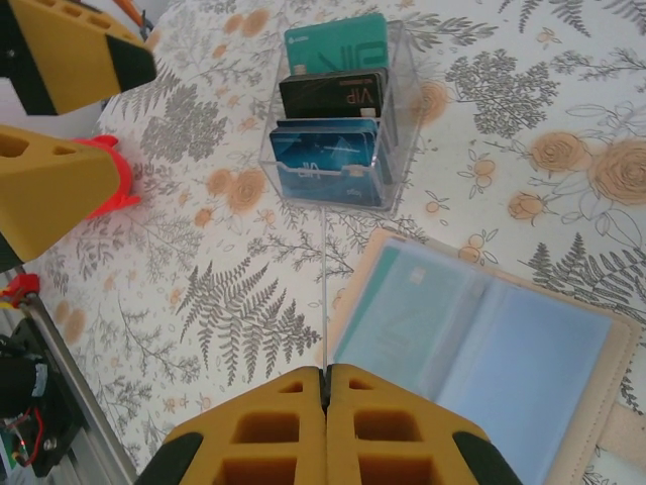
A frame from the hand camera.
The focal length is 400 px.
If the wallet tows the teal credit card at pixel (353,42) behind it, which way is the pair heading in the image, right or left? -> right
If a robot misplaced the wallet onto the teal credit card at pixel (353,42)'s location, which direction in the image fixes it, left or right? -> right
Counting pixel rows from the top of the image, which of the teal credit card at pixel (353,42) or the wallet has the higher row index? -> the wallet
Using top-left origin pixel coordinates, which of the teal credit card at pixel (353,42) or the wallet has the maximum vertical coordinate? -> the wallet
